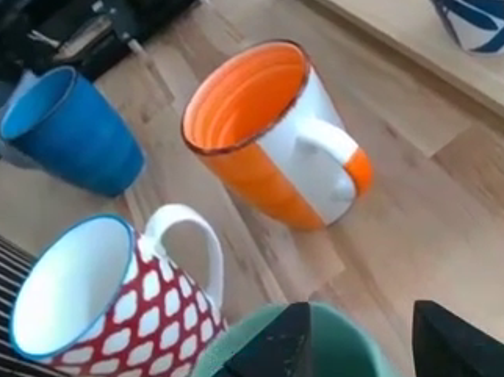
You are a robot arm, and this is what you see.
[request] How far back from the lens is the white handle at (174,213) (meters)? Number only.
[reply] 0.277
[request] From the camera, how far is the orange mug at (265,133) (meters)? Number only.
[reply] 0.263
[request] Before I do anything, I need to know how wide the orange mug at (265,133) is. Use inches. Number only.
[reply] 3.0
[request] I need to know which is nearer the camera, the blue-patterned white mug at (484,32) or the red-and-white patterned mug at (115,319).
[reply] red-and-white patterned mug
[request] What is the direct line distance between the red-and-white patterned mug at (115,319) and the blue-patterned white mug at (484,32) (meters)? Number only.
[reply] 0.249
